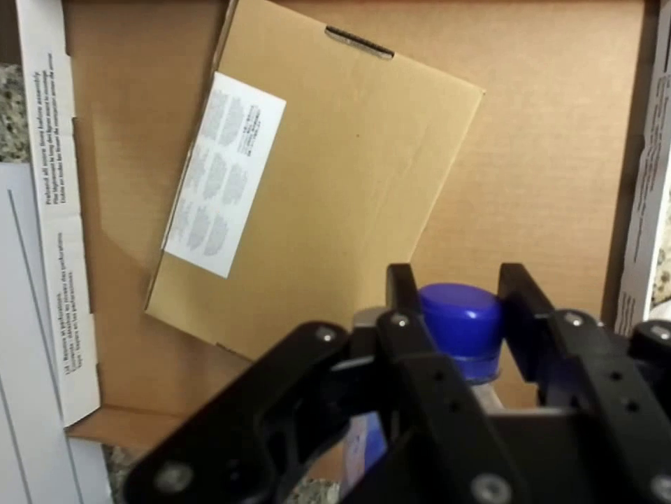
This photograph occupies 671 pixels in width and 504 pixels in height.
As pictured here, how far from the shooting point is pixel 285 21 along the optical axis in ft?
1.027

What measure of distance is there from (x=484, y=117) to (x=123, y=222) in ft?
0.900

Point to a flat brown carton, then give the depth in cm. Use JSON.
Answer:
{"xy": [337, 160], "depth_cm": 32.4}

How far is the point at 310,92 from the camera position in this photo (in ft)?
1.045

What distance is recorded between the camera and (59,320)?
39.4 cm

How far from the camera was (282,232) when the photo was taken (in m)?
0.343

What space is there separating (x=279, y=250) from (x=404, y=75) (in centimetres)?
13.7

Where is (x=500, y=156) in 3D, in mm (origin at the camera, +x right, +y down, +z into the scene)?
(106, -62, 324)

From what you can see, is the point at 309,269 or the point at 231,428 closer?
the point at 231,428

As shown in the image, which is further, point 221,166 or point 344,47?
point 221,166

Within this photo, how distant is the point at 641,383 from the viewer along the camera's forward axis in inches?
3.66

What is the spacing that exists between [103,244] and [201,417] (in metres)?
0.350

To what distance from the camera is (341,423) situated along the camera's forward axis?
4.78 inches

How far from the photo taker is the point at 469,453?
75mm

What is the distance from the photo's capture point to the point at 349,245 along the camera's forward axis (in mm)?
334

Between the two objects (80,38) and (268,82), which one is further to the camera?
(80,38)

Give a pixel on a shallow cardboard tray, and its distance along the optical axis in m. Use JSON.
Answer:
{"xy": [546, 160], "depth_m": 0.318}

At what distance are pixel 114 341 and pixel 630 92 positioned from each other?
411 mm

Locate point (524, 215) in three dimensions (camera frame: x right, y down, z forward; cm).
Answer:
(12.4, -2.4, 32.9)
